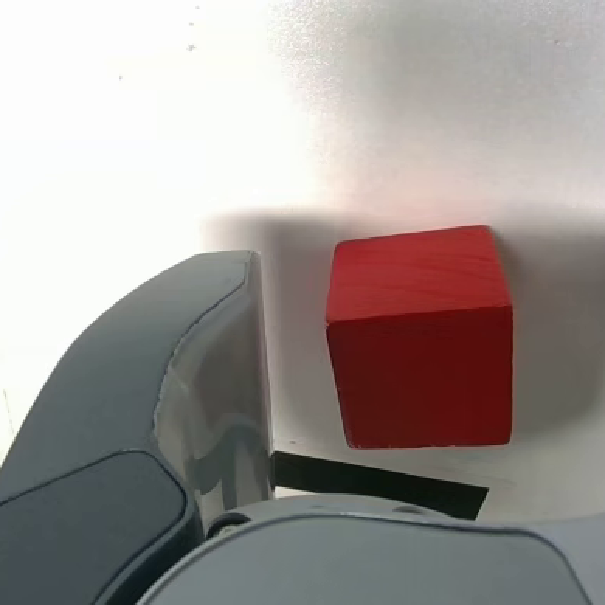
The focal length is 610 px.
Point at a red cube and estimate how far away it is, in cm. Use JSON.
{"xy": [419, 320], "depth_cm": 12.9}
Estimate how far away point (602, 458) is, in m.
0.193
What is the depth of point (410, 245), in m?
0.154
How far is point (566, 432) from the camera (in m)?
0.190
